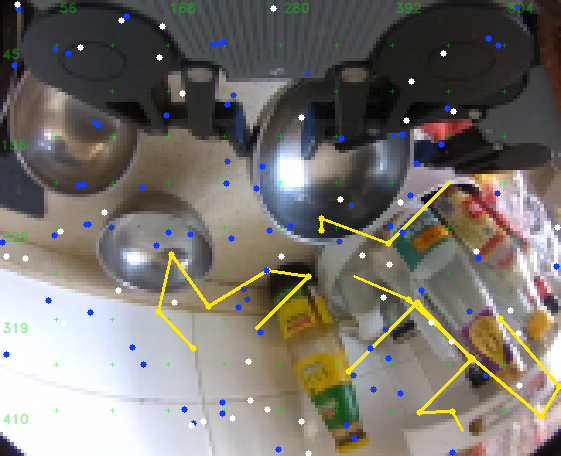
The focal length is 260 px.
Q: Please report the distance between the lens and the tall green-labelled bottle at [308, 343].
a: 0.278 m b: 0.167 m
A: a: 0.278 m
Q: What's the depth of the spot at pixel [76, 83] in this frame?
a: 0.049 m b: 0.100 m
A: a: 0.049 m
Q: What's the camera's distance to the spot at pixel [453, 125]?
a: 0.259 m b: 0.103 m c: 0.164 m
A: a: 0.259 m
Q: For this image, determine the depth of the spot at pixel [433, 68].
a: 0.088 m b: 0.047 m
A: b: 0.047 m
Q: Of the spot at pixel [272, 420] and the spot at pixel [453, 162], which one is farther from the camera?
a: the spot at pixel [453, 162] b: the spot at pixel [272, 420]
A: b: the spot at pixel [272, 420]
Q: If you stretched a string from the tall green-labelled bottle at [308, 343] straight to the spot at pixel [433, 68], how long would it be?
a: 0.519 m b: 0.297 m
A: b: 0.297 m
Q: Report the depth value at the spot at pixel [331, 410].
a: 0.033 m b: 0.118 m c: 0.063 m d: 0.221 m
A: d: 0.221 m
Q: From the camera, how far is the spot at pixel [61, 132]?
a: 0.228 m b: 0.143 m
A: b: 0.143 m
